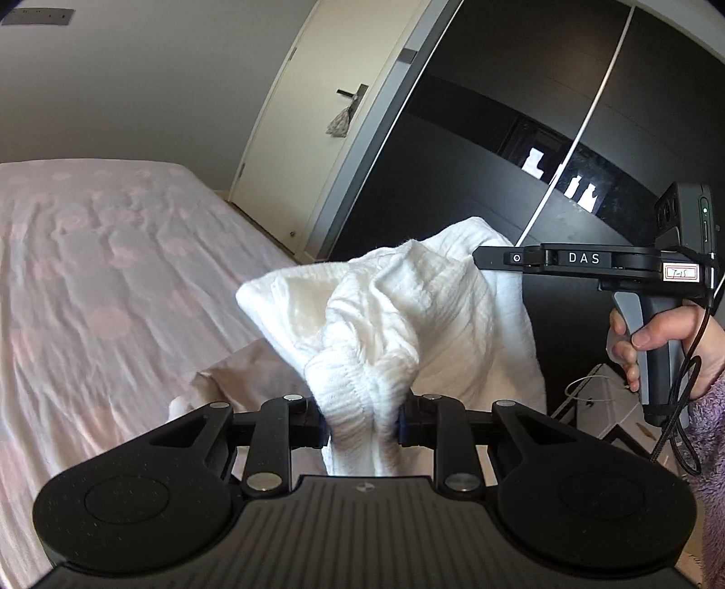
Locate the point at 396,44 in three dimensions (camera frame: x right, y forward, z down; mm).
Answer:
(191, 1541, -1491)

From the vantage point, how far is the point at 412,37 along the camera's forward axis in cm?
149.5

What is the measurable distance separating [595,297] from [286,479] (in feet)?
5.631

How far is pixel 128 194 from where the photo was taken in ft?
2.277

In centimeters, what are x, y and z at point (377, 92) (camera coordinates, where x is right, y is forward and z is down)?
(7.9, 166.1, -119.2)

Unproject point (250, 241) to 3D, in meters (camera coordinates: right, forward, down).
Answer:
(-0.270, 0.772, -0.144)

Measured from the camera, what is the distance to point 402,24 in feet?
4.887

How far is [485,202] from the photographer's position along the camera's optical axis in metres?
1.550

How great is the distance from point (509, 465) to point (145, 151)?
2.126m

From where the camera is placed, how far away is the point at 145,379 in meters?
0.341

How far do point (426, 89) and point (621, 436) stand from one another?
178.8 centimetres

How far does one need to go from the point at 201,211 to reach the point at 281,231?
4.536 ft

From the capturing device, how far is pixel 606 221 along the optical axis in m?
1.258

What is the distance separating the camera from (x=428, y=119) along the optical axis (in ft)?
5.225

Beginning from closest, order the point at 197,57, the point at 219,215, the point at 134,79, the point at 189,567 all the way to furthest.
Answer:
the point at 189,567 → the point at 219,215 → the point at 134,79 → the point at 197,57

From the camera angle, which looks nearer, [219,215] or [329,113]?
[219,215]

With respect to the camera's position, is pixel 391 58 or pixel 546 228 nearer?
pixel 546 228

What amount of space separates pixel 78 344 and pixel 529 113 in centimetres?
182.4

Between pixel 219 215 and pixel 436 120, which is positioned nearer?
pixel 219 215

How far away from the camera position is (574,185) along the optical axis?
1307 millimetres

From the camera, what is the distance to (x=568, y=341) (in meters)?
1.462

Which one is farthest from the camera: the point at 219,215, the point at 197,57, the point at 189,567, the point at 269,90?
the point at 269,90

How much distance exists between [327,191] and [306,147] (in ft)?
1.099
